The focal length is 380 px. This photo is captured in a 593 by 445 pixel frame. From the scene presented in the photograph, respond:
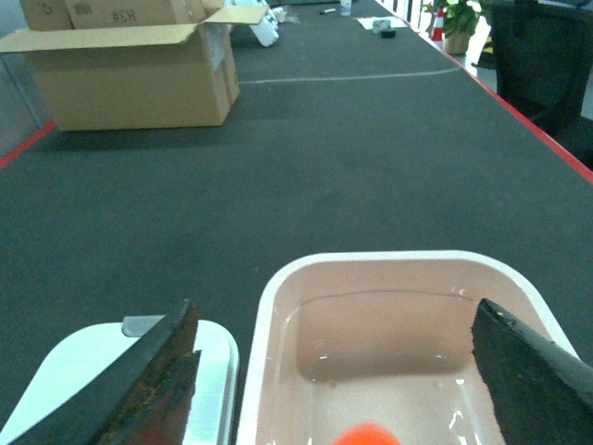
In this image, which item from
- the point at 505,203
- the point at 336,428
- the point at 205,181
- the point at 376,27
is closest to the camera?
the point at 336,428

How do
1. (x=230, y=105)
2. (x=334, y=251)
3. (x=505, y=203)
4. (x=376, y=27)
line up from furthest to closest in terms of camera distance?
(x=376, y=27) → (x=230, y=105) → (x=505, y=203) → (x=334, y=251)

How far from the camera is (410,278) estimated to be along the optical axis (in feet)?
1.172

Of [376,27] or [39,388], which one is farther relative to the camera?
[376,27]

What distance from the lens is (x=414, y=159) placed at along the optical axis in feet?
2.650

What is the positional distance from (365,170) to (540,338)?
0.724 meters

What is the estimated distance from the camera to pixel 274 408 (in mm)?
299

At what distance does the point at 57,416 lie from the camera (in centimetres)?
6.3

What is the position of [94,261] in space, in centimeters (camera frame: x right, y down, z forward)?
(-34.1, 5.0, 60.4)

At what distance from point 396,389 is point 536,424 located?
1.139 ft

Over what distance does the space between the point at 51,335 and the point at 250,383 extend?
1.259 ft

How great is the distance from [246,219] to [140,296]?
0.218 meters

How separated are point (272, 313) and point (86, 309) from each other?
35.7cm

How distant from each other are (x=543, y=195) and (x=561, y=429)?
28.98 inches

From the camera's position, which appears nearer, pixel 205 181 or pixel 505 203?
pixel 505 203

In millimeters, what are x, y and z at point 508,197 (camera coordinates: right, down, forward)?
(374, -63, 687)

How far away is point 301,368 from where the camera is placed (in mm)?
405

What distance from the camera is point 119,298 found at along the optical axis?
1.769 feet

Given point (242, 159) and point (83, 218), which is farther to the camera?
point (242, 159)

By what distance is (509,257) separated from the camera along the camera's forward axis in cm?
56.7

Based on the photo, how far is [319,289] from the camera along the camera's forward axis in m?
0.366

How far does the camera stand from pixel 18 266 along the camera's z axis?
1.992ft

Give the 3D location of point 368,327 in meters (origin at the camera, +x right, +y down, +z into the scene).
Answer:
(0.067, 0.102, 0.396)
